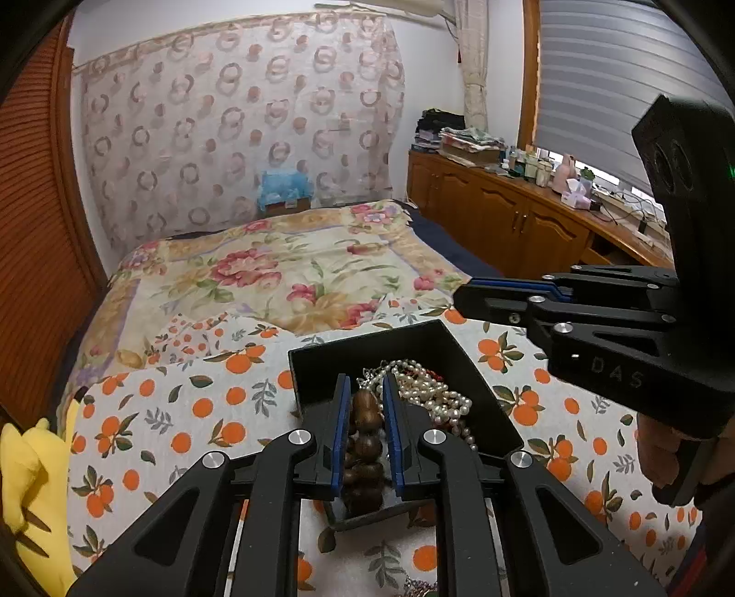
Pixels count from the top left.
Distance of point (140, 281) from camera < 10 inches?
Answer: nope
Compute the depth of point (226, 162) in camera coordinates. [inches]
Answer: 59.3
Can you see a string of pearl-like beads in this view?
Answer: Yes, there are pearl-like beads in view.
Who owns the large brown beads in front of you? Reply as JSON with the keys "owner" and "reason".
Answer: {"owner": null, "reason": "I can't tell who owns the beads from a photo."}
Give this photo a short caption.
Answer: Grippers over a box of beads on a bed
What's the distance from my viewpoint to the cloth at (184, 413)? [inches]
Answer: 8.1
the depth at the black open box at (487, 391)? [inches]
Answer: 7.1
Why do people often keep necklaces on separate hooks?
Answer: To stop them tangling
